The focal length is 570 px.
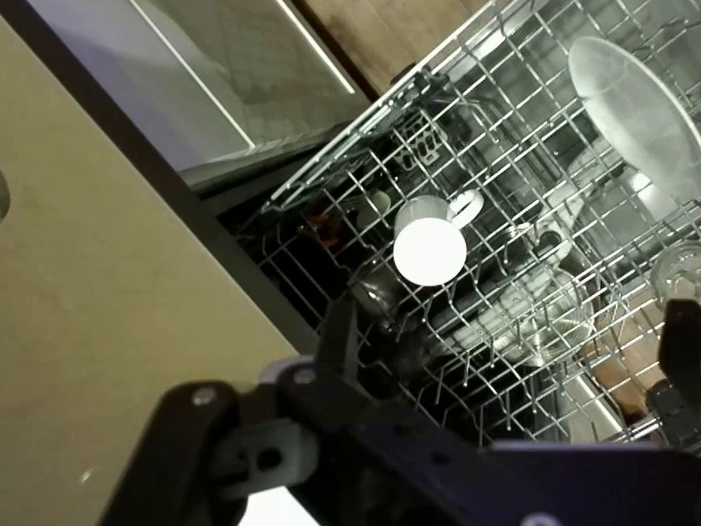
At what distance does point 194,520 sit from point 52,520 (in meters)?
0.626

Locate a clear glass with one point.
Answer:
[693, 273]

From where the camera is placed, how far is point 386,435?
0.090 m

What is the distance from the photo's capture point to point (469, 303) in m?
0.718

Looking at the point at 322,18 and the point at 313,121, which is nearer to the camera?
the point at 313,121

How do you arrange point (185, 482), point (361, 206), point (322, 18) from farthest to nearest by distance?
point (322, 18) → point (361, 206) → point (185, 482)

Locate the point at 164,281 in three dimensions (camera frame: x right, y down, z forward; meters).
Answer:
(-0.146, 0.015, 0.468)

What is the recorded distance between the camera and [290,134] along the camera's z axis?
748 millimetres

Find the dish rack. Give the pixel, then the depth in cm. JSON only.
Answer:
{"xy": [500, 172], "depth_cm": 69.7}

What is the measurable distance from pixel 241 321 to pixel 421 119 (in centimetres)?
39.4

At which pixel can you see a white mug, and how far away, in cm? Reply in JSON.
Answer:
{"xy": [429, 247], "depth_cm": 62.4}

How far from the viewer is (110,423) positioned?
1.756 feet

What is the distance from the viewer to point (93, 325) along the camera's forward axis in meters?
0.503

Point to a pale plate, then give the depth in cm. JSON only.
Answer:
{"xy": [638, 115], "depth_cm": 53.1}

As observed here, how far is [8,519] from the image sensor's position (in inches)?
24.28

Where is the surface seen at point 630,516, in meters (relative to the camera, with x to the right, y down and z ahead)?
(0.040, 0.037, 0.078)

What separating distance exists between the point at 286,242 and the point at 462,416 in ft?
1.138

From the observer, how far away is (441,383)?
2.411 ft

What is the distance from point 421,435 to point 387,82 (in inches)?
50.71

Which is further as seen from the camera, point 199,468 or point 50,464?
point 50,464

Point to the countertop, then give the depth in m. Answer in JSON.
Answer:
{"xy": [103, 259], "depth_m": 0.477}

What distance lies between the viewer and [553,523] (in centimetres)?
6.7
